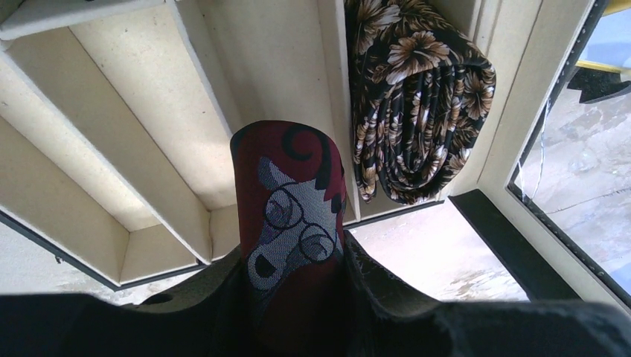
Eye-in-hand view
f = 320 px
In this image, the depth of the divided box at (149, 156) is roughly 181 millimetres.
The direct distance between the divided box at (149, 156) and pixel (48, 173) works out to 61 millimetres.
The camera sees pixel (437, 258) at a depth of 424 millimetres.
